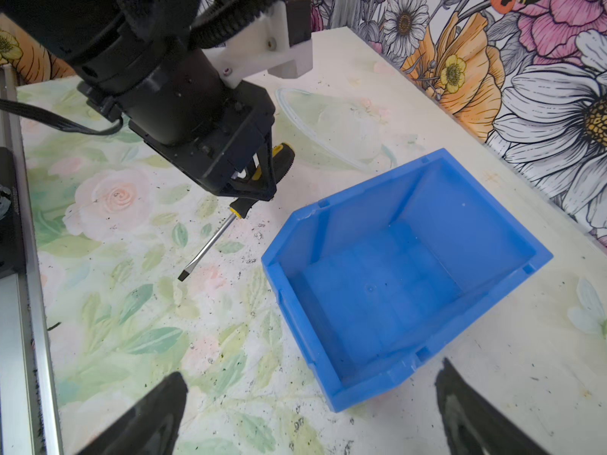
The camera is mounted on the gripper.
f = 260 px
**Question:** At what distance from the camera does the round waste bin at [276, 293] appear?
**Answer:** I can't find the round waste bin in this picture.

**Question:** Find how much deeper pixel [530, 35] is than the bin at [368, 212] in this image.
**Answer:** approx. 11 cm

